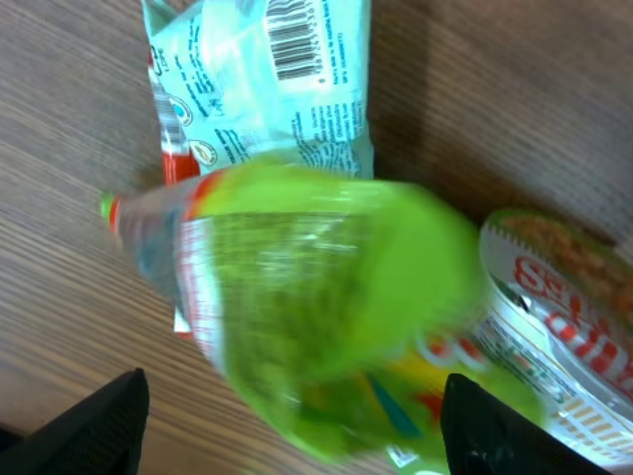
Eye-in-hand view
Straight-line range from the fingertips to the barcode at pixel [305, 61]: 9 centimeters.
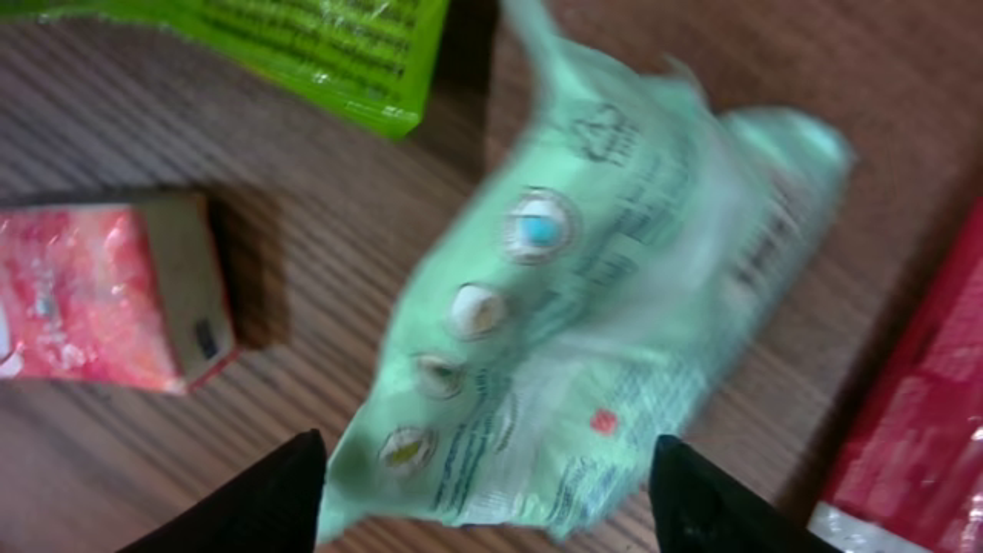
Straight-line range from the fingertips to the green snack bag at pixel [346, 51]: 9 centimeters.
